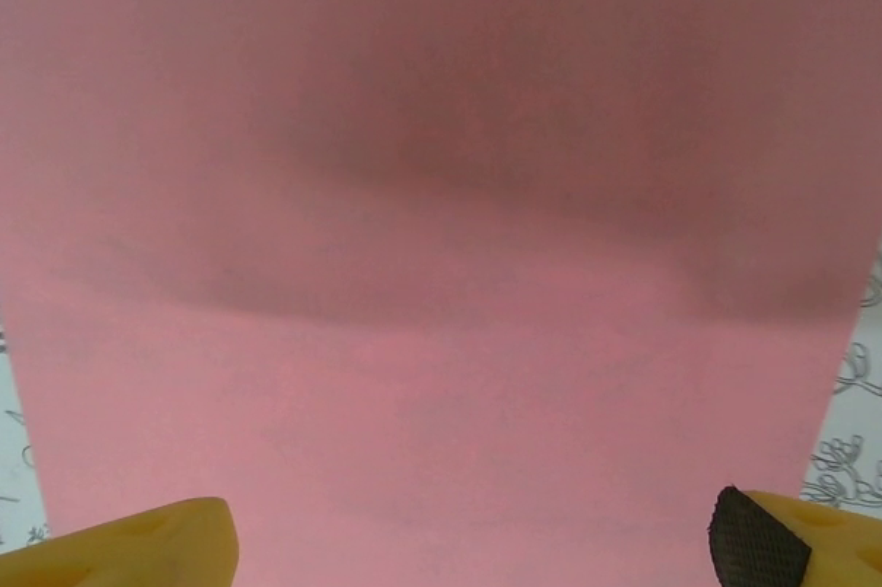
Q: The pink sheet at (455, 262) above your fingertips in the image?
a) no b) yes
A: b
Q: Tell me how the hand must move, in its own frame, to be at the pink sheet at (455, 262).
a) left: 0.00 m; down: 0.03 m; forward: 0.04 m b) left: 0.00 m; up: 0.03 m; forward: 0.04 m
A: b
